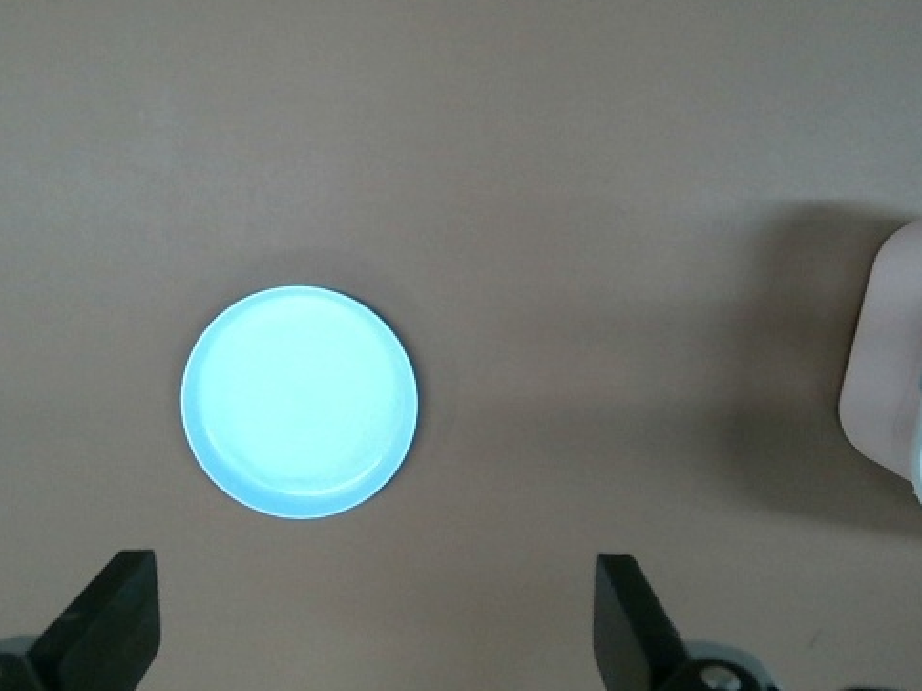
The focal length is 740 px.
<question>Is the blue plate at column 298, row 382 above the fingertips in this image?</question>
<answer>Yes.</answer>
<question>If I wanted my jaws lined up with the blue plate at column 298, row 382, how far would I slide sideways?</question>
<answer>9.0 cm left to line up with the blue plate at column 298, row 382.</answer>
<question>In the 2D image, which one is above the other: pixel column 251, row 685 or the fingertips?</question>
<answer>In the 2D image, the fingertips are above pixel column 251, row 685.</answer>
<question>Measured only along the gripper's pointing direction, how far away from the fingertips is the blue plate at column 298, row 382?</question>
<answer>Approx. 43.0 cm.</answer>
